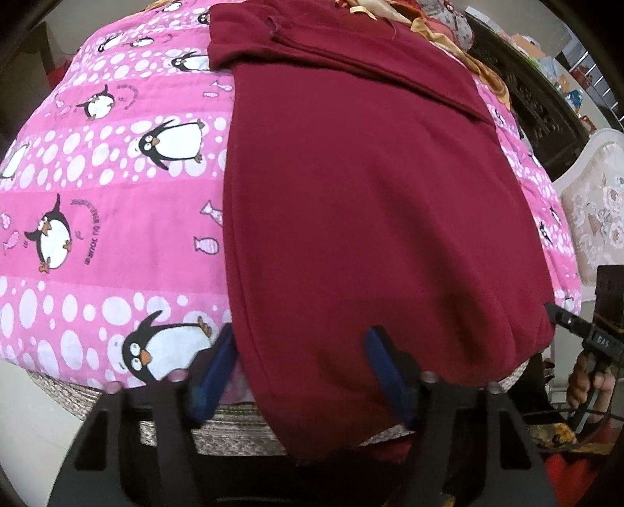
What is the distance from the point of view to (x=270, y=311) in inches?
4.56

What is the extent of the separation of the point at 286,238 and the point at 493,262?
18.3 centimetres

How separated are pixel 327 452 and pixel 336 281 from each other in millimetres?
97

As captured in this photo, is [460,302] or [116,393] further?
[460,302]

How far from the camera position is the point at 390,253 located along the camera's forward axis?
0.140 m

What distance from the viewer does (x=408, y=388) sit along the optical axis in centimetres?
6.8

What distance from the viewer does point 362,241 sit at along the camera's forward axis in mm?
138

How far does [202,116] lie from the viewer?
150mm

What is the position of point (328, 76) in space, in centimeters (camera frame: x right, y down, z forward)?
(2.6, -19.0, 18.2)

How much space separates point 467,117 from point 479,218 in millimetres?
191

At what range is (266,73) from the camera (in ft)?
0.547

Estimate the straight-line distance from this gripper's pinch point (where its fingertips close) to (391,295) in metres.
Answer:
0.056

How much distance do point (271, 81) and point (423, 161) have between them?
0.495 ft

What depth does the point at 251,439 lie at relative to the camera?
0.112 meters

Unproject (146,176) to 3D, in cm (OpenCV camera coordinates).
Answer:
(-10.5, -6.1, 12.8)

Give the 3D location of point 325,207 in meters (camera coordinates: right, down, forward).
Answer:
(0.014, -0.035, 0.139)

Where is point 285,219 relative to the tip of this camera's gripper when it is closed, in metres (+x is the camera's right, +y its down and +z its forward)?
(-0.009, -0.061, 0.001)

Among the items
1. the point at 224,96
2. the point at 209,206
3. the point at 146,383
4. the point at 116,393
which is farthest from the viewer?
the point at 224,96

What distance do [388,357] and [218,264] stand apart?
3.83 inches

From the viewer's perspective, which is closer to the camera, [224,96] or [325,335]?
[325,335]

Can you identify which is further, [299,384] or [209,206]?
[209,206]

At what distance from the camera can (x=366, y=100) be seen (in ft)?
0.597

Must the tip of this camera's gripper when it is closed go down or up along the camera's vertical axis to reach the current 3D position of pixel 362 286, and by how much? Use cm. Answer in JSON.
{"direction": "up", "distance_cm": 2.4}

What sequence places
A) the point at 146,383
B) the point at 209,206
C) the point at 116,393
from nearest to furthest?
the point at 116,393 < the point at 146,383 < the point at 209,206

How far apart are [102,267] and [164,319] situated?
0.053m

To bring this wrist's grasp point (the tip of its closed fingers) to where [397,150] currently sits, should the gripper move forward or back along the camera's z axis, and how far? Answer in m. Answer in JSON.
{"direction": "forward", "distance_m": 0.036}

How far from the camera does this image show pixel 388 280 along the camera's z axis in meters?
0.136
